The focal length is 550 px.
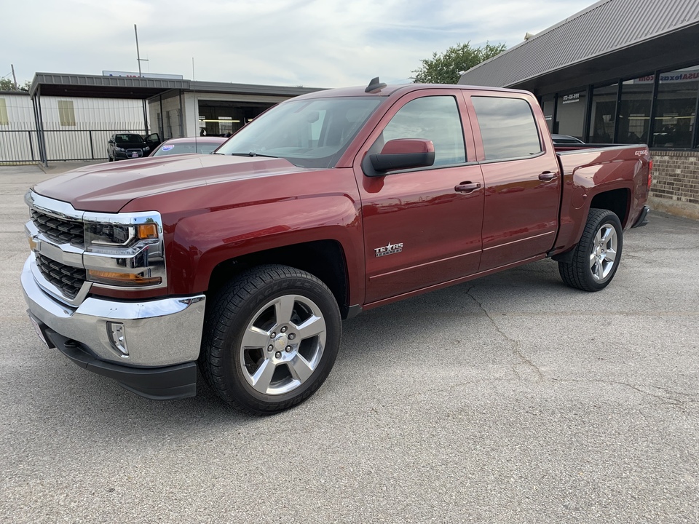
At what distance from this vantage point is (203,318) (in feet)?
9.02

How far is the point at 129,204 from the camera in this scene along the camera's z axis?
102 inches

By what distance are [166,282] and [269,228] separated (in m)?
0.60

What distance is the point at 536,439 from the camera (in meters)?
2.87

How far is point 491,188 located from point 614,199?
2438 mm

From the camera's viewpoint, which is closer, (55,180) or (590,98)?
(55,180)

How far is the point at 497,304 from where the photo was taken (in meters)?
5.16

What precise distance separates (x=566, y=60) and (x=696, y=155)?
4241 mm

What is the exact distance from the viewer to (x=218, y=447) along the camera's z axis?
283 centimetres

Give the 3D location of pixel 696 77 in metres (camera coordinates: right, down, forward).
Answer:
(6.70, -3.56, 10.57)

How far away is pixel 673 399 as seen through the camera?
3.30 metres

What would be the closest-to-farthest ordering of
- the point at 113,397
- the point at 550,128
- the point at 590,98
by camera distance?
the point at 113,397
the point at 590,98
the point at 550,128

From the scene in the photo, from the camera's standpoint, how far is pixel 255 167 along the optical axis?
3.34 metres

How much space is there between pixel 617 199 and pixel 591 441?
3.71 metres

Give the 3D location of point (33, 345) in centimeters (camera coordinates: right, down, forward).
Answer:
(-236, 62, 409)

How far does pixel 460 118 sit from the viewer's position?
13.5 ft

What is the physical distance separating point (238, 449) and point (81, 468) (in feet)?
2.43

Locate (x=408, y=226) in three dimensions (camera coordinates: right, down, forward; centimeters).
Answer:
(39, -23, 361)

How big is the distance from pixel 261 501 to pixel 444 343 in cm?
214

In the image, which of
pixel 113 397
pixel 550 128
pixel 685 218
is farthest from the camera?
pixel 550 128

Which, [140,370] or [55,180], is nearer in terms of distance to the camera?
[140,370]

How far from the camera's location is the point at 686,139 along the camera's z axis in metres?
11.1

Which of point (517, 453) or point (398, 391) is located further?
point (398, 391)
